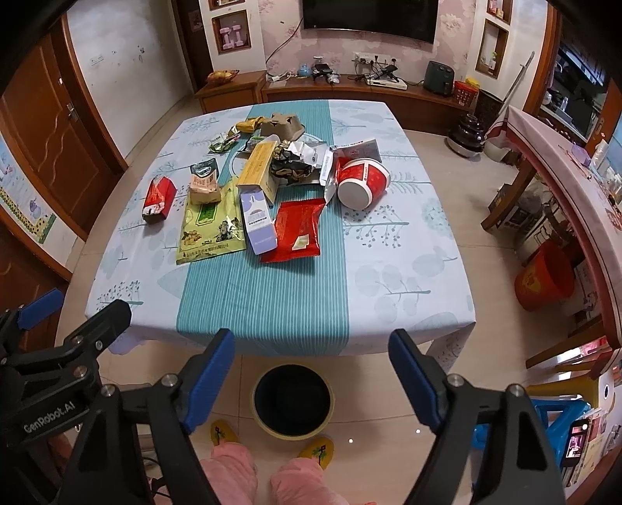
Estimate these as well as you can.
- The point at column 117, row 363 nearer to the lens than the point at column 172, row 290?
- nope
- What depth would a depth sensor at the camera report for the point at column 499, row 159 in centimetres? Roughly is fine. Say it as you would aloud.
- one hundred forty-eight centimetres
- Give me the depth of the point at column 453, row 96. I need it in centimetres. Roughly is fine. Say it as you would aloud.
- one hundred thirty-five centimetres
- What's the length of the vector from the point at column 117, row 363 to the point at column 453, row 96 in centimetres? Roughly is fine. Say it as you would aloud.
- two hundred ninety-six centimetres
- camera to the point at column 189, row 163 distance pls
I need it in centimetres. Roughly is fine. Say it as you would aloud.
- forty-five centimetres
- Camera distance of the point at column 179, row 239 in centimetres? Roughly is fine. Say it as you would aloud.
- thirty-four centimetres
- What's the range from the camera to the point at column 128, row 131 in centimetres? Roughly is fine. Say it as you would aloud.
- one hundred fifty-seven centimetres
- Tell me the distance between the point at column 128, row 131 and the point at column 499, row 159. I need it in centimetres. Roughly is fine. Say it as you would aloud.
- three hundred fifty-eight centimetres
